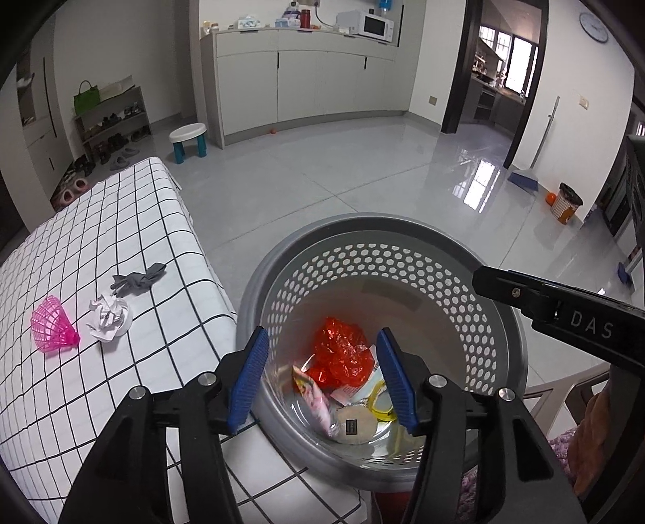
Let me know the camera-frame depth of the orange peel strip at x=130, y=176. Orange peel strip not visible.
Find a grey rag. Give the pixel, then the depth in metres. x=138, y=278, 0.199 m
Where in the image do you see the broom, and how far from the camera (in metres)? x=523, y=179, 1.453 m
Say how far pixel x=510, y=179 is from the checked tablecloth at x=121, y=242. 2.372 m.
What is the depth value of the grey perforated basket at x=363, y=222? 0.263 m.
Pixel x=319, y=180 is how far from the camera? 1.177 m.
